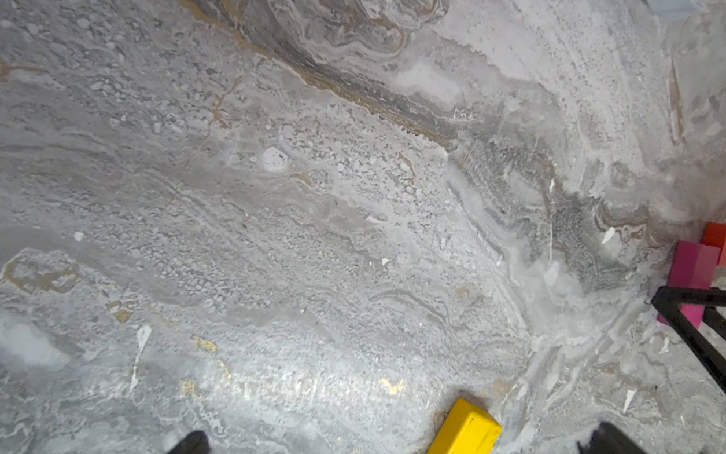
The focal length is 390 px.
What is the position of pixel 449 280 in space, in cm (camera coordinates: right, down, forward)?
(4.8, 2.8, 21.1)

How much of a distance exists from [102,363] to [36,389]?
0.074ft

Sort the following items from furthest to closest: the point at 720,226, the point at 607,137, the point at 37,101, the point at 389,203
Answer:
the point at 720,226 > the point at 607,137 > the point at 389,203 > the point at 37,101

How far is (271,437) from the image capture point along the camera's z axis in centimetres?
19.7

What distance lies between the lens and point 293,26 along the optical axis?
16.4 centimetres

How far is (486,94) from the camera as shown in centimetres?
19.6

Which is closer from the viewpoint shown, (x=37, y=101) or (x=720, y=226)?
(x=37, y=101)

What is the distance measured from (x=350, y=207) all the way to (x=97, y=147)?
9.9 centimetres

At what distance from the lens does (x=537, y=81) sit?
204 millimetres

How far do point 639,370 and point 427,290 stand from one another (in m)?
0.20

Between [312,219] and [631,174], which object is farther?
[631,174]

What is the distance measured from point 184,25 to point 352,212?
9.6 centimetres

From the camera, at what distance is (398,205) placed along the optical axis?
19.4 cm

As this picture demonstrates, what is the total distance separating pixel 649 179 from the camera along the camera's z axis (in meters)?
0.24

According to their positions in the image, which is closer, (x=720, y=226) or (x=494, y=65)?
(x=494, y=65)

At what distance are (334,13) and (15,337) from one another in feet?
0.56

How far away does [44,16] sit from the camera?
142 mm

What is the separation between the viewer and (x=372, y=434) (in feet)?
0.70

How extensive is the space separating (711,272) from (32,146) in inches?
15.42

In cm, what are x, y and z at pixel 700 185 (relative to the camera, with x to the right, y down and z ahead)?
(24.8, -2.9, 26.1)

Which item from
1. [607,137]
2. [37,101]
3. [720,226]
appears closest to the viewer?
[37,101]

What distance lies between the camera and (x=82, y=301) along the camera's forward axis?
16.3 cm

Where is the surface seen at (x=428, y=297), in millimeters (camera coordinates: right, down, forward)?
(36, 36, 209)
